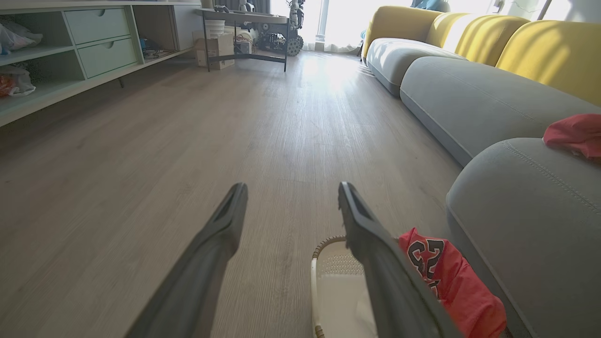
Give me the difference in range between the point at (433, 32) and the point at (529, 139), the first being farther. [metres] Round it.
2.0 meters
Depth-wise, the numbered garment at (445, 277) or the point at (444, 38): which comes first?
The numbered garment at (445, 277)
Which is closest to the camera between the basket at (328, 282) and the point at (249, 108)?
The basket at (328, 282)
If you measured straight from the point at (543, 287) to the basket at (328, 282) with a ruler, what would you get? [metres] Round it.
0.4 meters
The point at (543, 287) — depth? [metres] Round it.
0.4 meters
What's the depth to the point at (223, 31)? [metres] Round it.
2.2 meters
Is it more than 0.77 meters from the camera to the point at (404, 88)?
Yes
